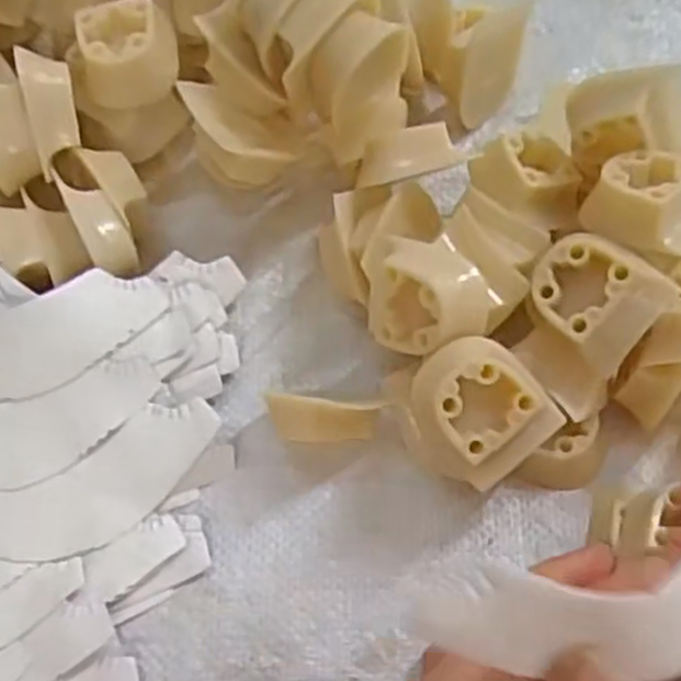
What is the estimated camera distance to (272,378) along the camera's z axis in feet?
1.101

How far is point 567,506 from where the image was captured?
0.305 meters

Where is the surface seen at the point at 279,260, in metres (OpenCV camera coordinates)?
(-0.025, -0.032, 0.357)

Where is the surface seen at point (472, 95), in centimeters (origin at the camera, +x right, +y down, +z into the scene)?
(5.5, -10.0, 36.6)

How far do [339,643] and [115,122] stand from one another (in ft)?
0.750

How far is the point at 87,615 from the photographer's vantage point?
278 millimetres

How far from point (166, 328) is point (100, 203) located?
0.182ft

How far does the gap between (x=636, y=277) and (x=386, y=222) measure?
9.1 centimetres

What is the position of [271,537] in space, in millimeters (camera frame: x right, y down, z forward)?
(-26, 74, 303)

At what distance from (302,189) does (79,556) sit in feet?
0.594

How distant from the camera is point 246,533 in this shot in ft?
0.999

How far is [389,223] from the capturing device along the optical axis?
1.029 ft

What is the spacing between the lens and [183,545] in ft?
0.970

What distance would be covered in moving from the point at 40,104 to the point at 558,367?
0.214 meters

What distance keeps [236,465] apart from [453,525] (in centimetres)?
8.6

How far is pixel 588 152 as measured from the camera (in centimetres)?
31.7

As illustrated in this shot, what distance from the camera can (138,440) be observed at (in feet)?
1.000

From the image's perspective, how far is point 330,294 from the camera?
0.353 meters
